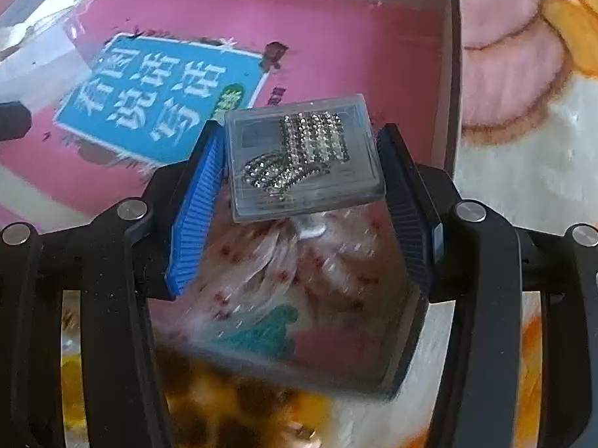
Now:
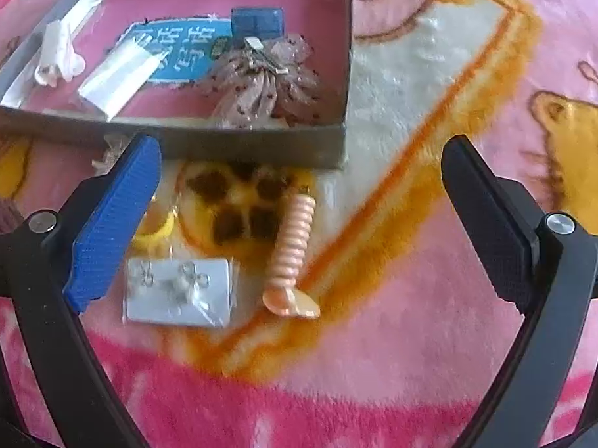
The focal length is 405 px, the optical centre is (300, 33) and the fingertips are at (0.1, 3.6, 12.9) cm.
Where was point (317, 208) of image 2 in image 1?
[321, 447]
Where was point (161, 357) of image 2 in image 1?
out of view
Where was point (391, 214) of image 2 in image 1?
out of view
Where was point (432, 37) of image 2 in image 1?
[569, 148]
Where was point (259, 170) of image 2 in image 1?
[243, 373]
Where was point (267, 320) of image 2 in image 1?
out of view
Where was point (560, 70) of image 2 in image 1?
out of view
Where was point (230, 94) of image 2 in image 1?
[207, 259]
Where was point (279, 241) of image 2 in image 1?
out of view
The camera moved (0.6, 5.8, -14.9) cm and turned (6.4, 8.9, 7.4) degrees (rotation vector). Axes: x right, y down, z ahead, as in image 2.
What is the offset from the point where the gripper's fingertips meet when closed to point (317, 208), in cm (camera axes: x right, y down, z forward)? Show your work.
Same point in image 1: (321, 447)
Lens distortion: too large to triangulate
Estimated depth ~ 22.6 cm
Right of the camera ~ 1.0 cm
Down from the camera ~ 10.5 cm
Offset = (right, down, depth) - fingertips = (1.0, 10.5, 22.6) - (0.1, 3.6, 12.9) = (0.9, 6.9, 9.7) cm
Would closing now pinch that exact spot? no
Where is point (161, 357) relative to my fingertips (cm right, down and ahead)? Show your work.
Same point in image 1: out of view, so can't triangulate
Estimated depth ~ 15.8 cm
Right of the camera ~ -7.6 cm
Down from the camera ~ 17.7 cm
Offset = (right, down, depth) - fingertips = (-7.6, 17.7, 15.8) - (0.1, 3.6, 12.9) = (-7.7, 14.1, 2.9) cm
Would closing now pinch that exact spot? no
